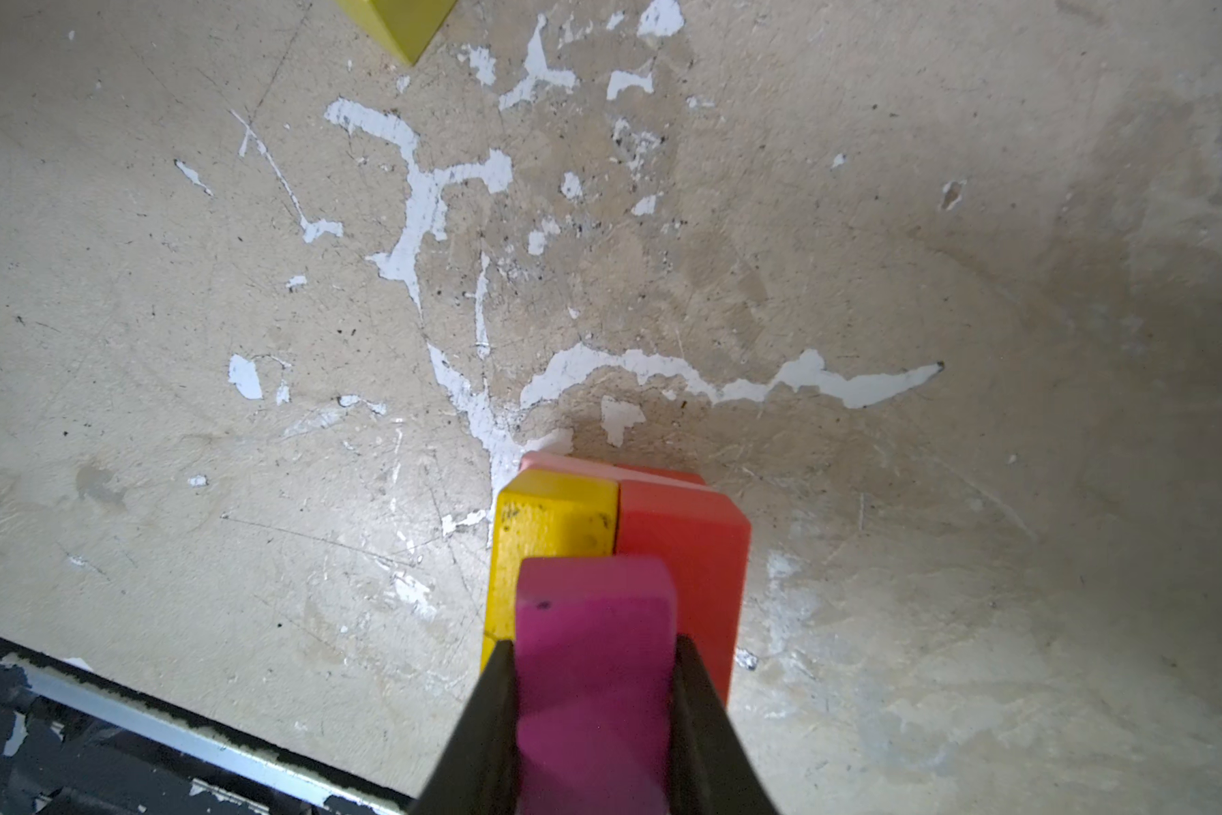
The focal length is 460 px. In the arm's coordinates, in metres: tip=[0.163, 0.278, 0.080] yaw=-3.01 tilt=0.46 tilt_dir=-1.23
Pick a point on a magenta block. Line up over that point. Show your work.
Magenta block: pixel (595, 638)
Going straight down, the gripper lands at: (578, 671)
Error right in the picture ≈ 0.005 m
Error up in the picture ≈ 0.013 m
Picture right, in the arm's axes = (cos(yaw), sin(yaw)) = (cos(-3.01), sin(-3.01)) = (-0.991, -0.131)
Picture up, in the arm's axes = (-sin(yaw), cos(yaw)) = (0.131, -0.991)
Move = error right × picture right + error up × picture up = 0.005 × (-0.991, -0.131) + 0.013 × (0.131, -0.991) = (-0.003, -0.014) m
New position = tip + move = (0.163, 0.278) + (-0.003, -0.014) = (0.160, 0.264) m
Distance to move = √((-0.003)² + (-0.014)²) = 0.014 m
Lined up before the move (within 0.02 m)? 0.014 < 0.02, so yes
